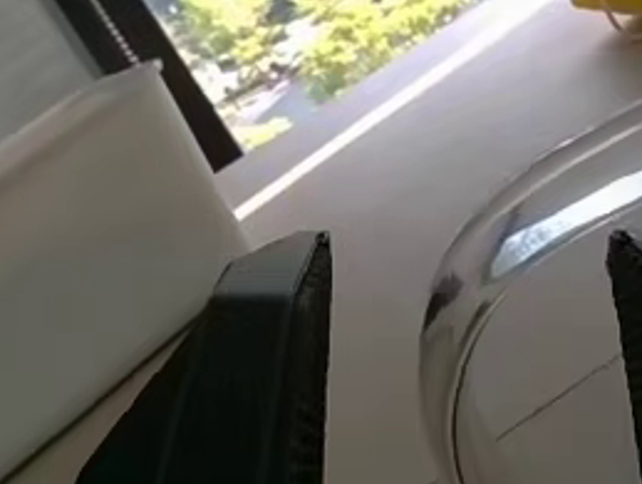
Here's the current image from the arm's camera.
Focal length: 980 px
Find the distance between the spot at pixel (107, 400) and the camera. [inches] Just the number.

14.6

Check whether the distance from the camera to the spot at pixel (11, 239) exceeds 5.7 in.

yes

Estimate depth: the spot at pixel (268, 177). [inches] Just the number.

24.5

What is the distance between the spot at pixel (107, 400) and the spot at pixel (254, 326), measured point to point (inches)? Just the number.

12.1

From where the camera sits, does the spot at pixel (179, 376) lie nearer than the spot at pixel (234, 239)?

yes

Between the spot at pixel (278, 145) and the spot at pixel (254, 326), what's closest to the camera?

spot at pixel (254, 326)

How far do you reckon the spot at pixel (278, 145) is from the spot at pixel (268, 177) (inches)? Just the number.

3.0

